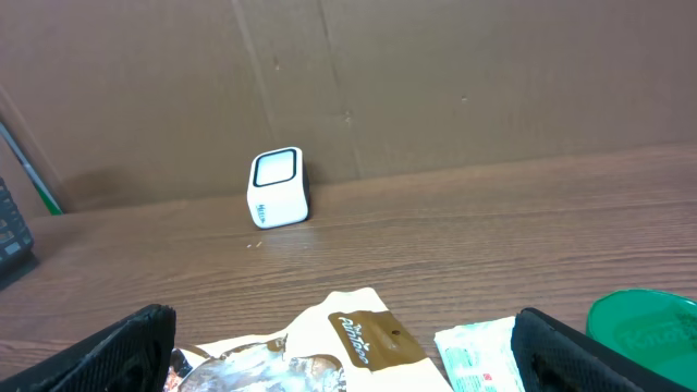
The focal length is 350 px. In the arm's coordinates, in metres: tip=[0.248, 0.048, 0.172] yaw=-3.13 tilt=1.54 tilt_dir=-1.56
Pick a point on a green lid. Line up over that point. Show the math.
Green lid: at (643, 320)
Going straight down, the gripper lands: below the picture
Error right in the picture ~ 0.138 m
Error up in the picture ~ 0.067 m
Picture right, in the arm's axes = (cos(yaw), sin(yaw)) = (cos(-3.13), sin(-3.13)) = (-1.000, -0.012)
Picture up, in the arm's axes = (-sin(yaw), cos(yaw)) = (0.012, -1.000)
Move = error right * picture right + error up * picture up = 0.138 * (-1.000, -0.012) + 0.067 * (0.012, -1.000) = (-0.137, -0.069) m
Target = tip + move = (0.248, 0.048) + (-0.137, -0.069) = (0.111, -0.021) m
Length of the move = sqrt((-0.137)**2 + (-0.069)**2) = 0.153 m
Lined up to begin with (within 0.02 m)? 0.153 >= 0.02, so no
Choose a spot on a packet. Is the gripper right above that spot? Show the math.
Packet: at (344, 350)
Going straight down, the gripper lands: below the picture
Error right in the picture ~ -0.037 m
Error up in the picture ~ 0.126 m
Picture right, in the arm's axes = (cos(yaw), sin(yaw)) = (cos(-3.13), sin(-3.13)) = (-1.000, -0.012)
Picture up, in the arm's axes = (-sin(yaw), cos(yaw)) = (0.012, -1.000)
Move = error right * picture right + error up * picture up = -0.037 * (-1.000, -0.012) + 0.126 * (0.012, -1.000) = (0.039, -0.126) m
Target = tip + move = (0.248, 0.048) + (0.039, -0.126) = (0.287, -0.078) m
Length of the move = sqrt(0.039**2 + (-0.126)**2) = 0.132 m
Lined up (within 0.02 m)? 0.132 >= 0.02, so no
